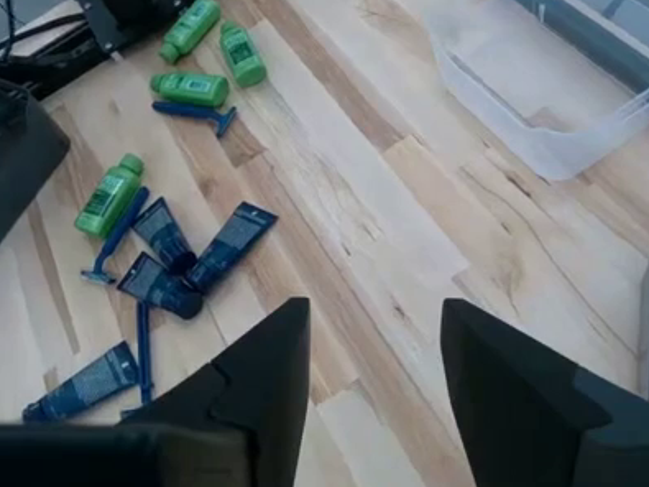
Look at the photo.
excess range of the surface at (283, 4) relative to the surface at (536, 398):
61.1 centimeters
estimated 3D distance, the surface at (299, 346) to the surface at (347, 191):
44.7 centimeters
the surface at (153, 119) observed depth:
64.4 centimeters
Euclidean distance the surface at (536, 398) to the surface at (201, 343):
46.0 centimeters
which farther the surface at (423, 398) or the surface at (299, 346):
The surface at (423, 398)
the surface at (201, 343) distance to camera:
49.8 centimeters
